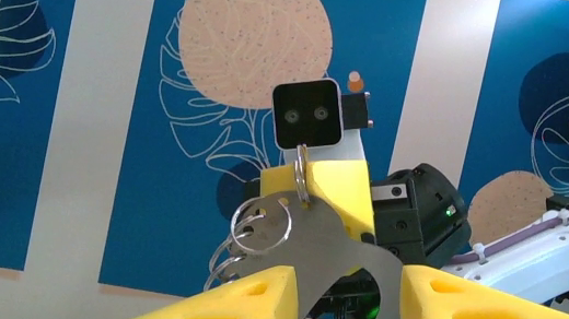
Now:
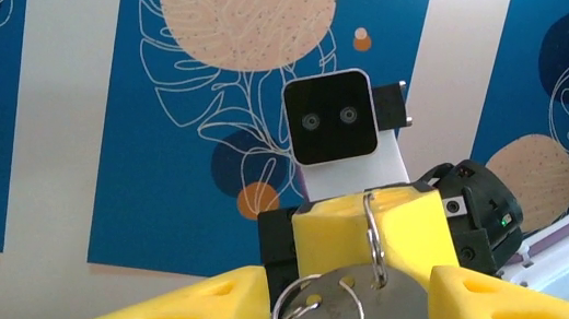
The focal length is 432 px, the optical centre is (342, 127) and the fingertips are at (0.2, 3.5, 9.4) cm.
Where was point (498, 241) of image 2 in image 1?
[446, 232]
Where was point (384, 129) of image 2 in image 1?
[350, 128]
